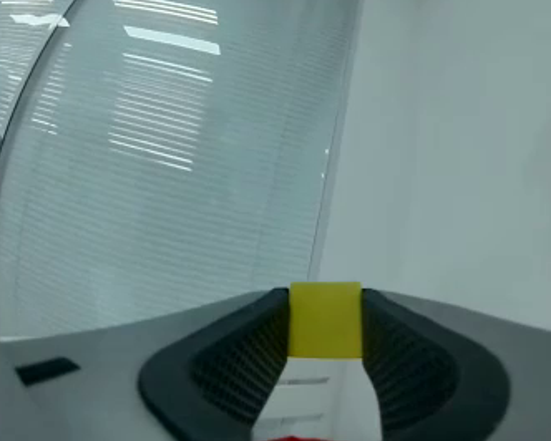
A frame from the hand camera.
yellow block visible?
Yes.

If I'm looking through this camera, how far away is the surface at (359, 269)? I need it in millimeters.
708

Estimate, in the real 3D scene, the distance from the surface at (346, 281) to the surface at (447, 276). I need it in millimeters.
277

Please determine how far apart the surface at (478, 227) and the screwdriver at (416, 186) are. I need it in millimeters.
Can't see any screwdriver.

